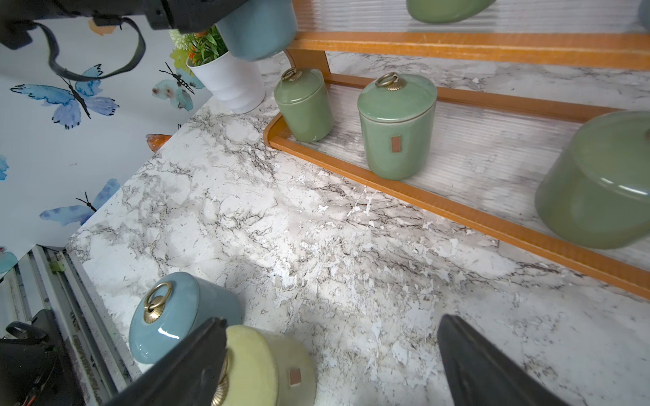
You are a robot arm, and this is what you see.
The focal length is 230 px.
To grab the blue canister seen at x=186, y=299 from the side while staying clear of the sage green canister seen at x=396, y=103, approach from its right or left side, camera's view?
left
For the blue canister seen at x=186, y=299 to come early in a sideways sweep across the picture, which side should the sweep start on, right or left?
left
